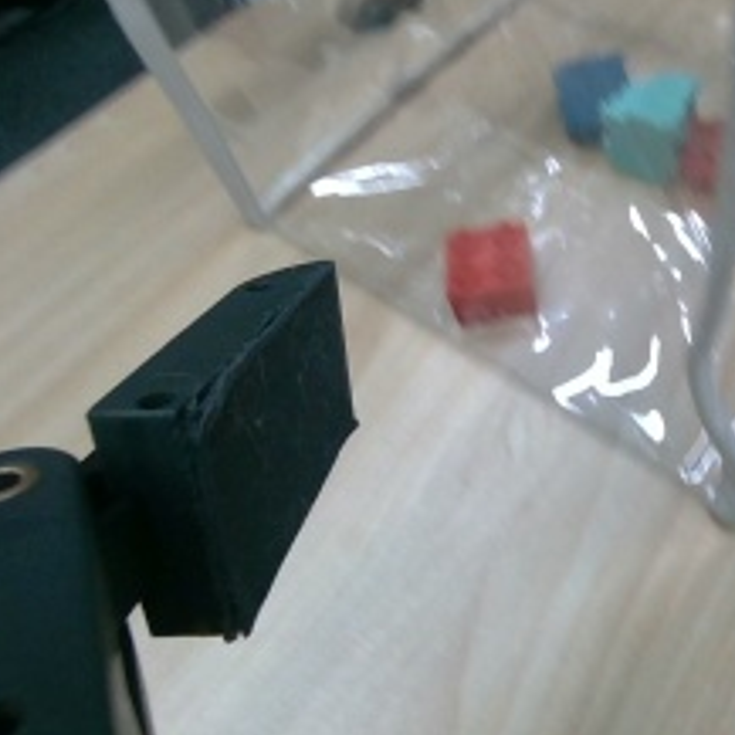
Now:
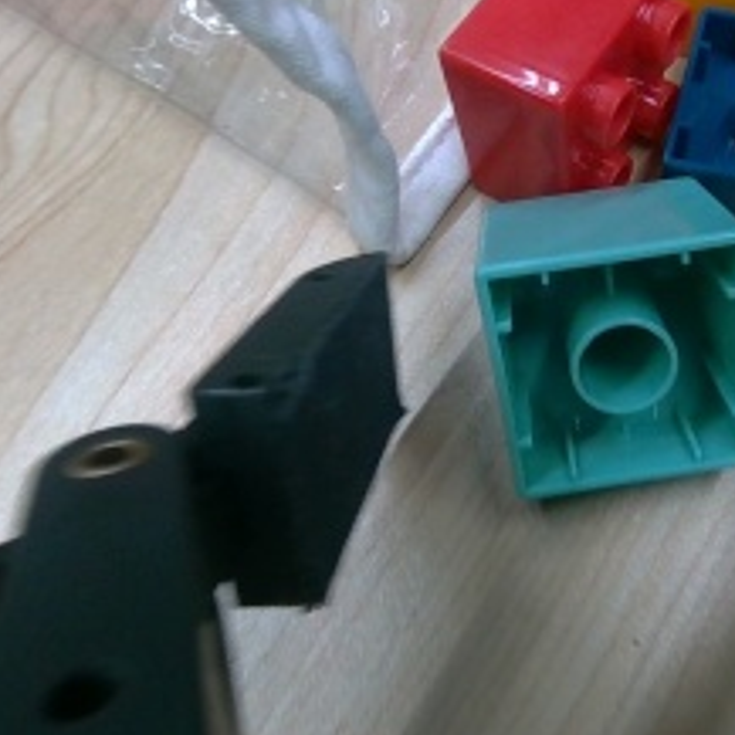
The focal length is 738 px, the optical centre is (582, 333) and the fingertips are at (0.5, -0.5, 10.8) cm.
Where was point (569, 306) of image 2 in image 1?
out of view
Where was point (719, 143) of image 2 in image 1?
out of view
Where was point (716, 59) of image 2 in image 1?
out of view
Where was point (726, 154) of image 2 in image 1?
out of view
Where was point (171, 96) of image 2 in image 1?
[592, 420]
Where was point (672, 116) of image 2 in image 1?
out of view
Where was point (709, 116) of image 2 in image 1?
out of view
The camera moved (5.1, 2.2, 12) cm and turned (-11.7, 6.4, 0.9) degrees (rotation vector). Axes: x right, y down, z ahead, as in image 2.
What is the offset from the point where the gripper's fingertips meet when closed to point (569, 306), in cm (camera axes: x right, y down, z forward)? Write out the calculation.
Match in image 1: out of view, so can't triangulate
Estimated depth ≈ 9.4 cm
Right of the camera = (x - centre x) * depth / focal length = (569 - 582) * 9.4 / 738 = -0.2 cm
Down from the camera = (y - centre y) * depth / focal length = (306 - 333) * 9.4 / 738 = -0.3 cm
Offset = (right, down, depth) - fingertips = (-0.2, -0.3, 9.4) - (0.5, -0.5, 10.8) = (-0.7, 0.2, -1.4) cm
Between the fingers? yes
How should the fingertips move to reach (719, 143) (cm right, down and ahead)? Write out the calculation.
Match in image 1: out of view, so can't triangulate
Estimated depth ≈ 11.5 cm
Right of the camera = (x - centre x) * depth / focal length = (719 - 582) * 11.5 / 738 = 2.1 cm
Down from the camera = (y - centre y) * depth / focal length = (143 - 333) * 11.5 / 738 = -3.0 cm
Offset = (right, down, depth) - fingertips = (2.1, -3.0, 11.5) - (0.5, -0.5, 10.8) = (1.6, -2.5, 0.7) cm
Between the fingers? no
